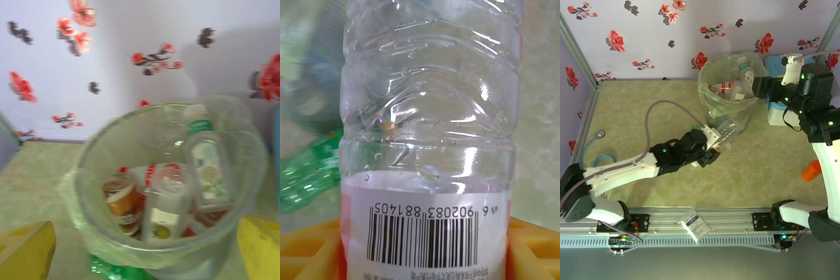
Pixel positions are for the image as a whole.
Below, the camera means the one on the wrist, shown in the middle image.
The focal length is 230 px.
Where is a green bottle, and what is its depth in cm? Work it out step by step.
Position in the image: (301, 175)
Edge pixels: (298, 152), (320, 193)
Apparent size = √((320 − 298)² + (193 − 152)²) = 47 px
Actual size ≈ 5.2 cm
Depth = focal length × actual size ÷ apparent size = 230 × 5.2 ÷ 47 = 25.4 cm
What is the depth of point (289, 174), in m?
0.26
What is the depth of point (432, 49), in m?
0.08
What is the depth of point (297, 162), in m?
0.26
